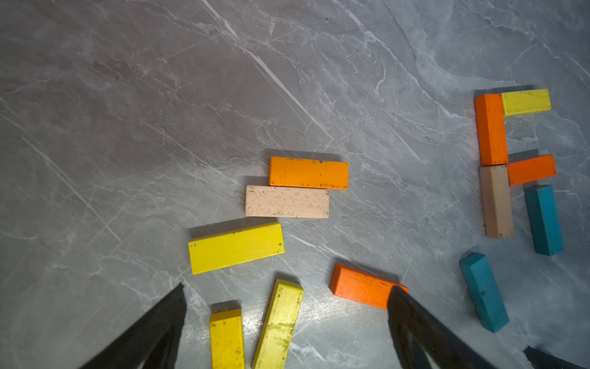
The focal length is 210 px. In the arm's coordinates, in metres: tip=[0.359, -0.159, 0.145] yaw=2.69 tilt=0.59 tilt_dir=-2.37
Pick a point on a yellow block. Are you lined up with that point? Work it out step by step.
Yellow block: at (228, 249)
Spot straight below the gripper: (264, 245)
Error right in the image ≈ -0.034 m
Error up in the image ≈ -0.001 m
Image right, in the arm's axes = (cos(yaw), sin(yaw)) = (cos(2.69), sin(2.69)) = (-0.900, 0.436)
Image up, in the arm's axes = (-sin(yaw), cos(yaw)) = (-0.436, -0.900)
Move = error right * image right + error up * image up = -0.034 * (-0.900, 0.436) + (-0.001) * (-0.436, -0.900) = (0.031, -0.014) m
Target = tip + move = (0.359, -0.159) + (0.031, -0.014) = (0.390, -0.173) m
Distance to move = sqrt(0.031^2 + (-0.014)^2) = 0.034 m
Lined up (within 0.02 m)? 0.034 >= 0.02, so no
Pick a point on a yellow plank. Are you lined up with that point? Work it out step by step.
Yellow plank: at (224, 322)
Spot straight below the gripper: (264, 245)
Error right in the image ≈ -0.037 m
Error up in the image ≈ -0.064 m
Image right, in the arm's axes = (cos(yaw), sin(yaw)) = (cos(2.69), sin(2.69)) = (-0.900, 0.436)
Image up, in the arm's axes = (-sin(yaw), cos(yaw)) = (-0.436, -0.900)
Move = error right * image right + error up * image up = -0.037 * (-0.900, 0.436) + (-0.064) * (-0.436, -0.900) = (0.061, 0.041) m
Target = tip + move = (0.359, -0.159) + (0.061, 0.041) = (0.420, -0.118) m
Distance to move = sqrt(0.061^2 + 0.041^2) = 0.073 m
Lined up (within 0.02 m)? 0.073 >= 0.02, so no
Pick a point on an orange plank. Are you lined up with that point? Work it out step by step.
Orange plank: at (357, 286)
Spot straight below the gripper: (264, 245)
Error right in the image ≈ 0.101 m
Error up in the image ≈ -0.045 m
Image right, in the arm's axes = (cos(yaw), sin(yaw)) = (cos(2.69), sin(2.69)) = (-0.900, 0.436)
Image up, in the arm's axes = (-sin(yaw), cos(yaw)) = (-0.436, -0.900)
Move = error right * image right + error up * image up = 0.101 * (-0.900, 0.436) + (-0.045) * (-0.436, -0.900) = (-0.071, 0.085) m
Target = tip + move = (0.359, -0.159) + (-0.071, 0.085) = (0.288, -0.074) m
Distance to move = sqrt((-0.071)^2 + 0.085^2) = 0.111 m
Lined up (within 0.02 m)? 0.111 >= 0.02, so no
